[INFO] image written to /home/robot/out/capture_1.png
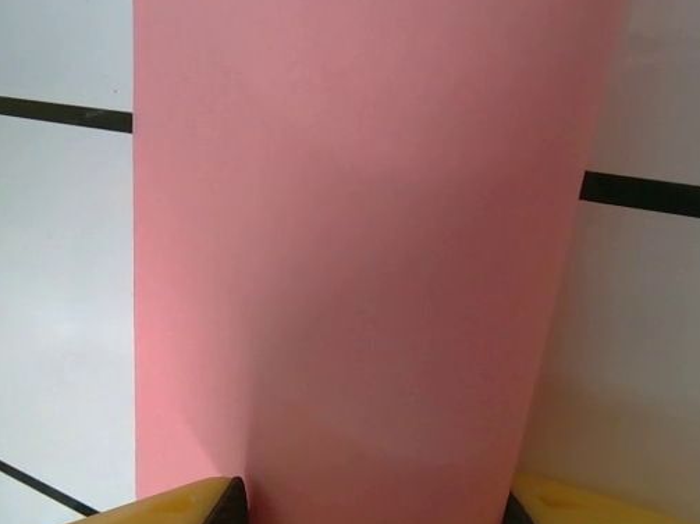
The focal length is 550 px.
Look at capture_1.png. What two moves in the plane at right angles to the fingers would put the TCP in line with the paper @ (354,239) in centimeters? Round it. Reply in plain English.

Roughly 0 cm to the left and 4 cm up.

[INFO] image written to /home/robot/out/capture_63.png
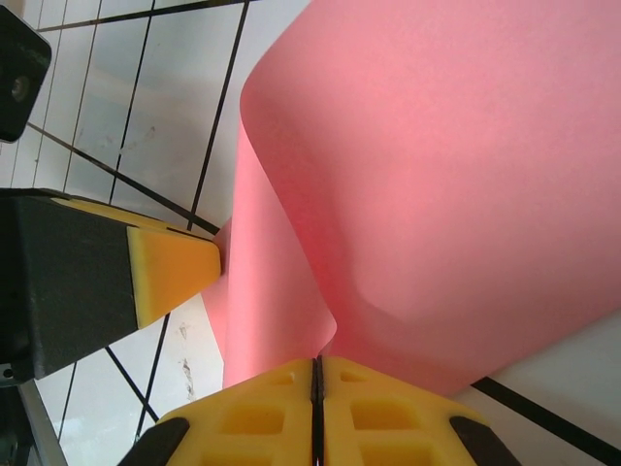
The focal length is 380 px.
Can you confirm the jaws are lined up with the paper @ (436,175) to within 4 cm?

No.

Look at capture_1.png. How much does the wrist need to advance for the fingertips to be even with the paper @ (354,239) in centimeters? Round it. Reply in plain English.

1 cm along the approach axis.

